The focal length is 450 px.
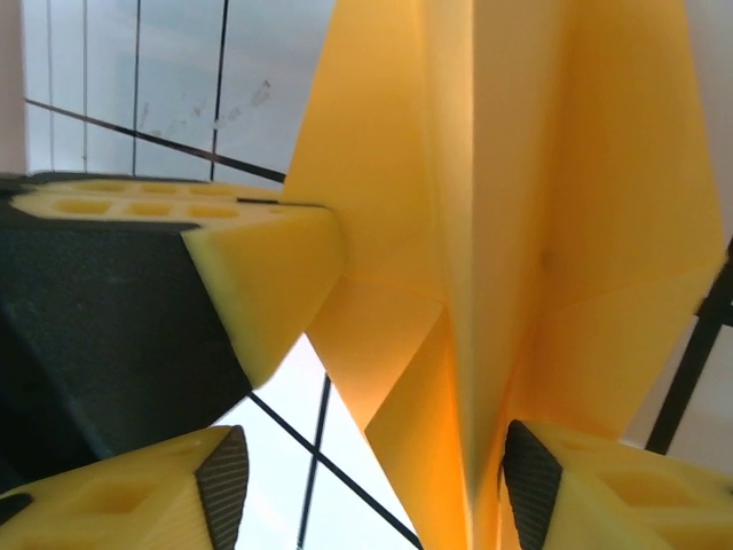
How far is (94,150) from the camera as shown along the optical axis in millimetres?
334

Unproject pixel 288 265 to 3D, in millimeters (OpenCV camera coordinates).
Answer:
(-16, -3, 94)

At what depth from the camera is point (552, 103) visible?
0.291ft

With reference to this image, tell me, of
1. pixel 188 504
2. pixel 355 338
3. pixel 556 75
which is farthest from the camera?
pixel 355 338

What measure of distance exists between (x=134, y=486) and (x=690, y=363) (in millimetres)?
105

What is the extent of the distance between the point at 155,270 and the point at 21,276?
1.9 cm

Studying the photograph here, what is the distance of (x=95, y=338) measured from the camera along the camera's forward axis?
7.7cm

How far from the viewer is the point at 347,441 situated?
0.166 m

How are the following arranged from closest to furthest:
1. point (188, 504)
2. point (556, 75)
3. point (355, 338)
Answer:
point (188, 504), point (556, 75), point (355, 338)

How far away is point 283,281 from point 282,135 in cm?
10.2

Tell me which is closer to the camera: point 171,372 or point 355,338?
point 171,372

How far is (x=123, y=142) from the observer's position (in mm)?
293

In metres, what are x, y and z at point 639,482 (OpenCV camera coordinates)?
(0.043, 0.032, 0.070)

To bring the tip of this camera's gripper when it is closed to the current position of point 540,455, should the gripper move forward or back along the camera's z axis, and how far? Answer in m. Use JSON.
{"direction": "back", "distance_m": 0.018}

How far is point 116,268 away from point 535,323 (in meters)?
0.087

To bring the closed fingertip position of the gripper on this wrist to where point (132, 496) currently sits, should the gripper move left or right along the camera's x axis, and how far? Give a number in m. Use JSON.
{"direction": "left", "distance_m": 0.039}

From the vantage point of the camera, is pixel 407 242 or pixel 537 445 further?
pixel 407 242

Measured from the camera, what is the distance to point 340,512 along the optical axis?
173 millimetres

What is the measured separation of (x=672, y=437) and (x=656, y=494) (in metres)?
0.034

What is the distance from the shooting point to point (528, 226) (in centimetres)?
9.1

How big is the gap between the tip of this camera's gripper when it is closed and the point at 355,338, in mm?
26

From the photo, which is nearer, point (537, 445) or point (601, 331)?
point (537, 445)

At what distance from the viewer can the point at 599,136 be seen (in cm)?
9.1

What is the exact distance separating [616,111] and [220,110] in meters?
0.171

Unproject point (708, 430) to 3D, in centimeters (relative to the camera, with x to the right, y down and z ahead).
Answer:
(6.9, 3.0, 9.0)

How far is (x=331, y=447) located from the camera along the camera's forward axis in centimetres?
17.3

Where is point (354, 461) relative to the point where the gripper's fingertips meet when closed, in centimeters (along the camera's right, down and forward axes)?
(-0.6, 3.1, 7.1)
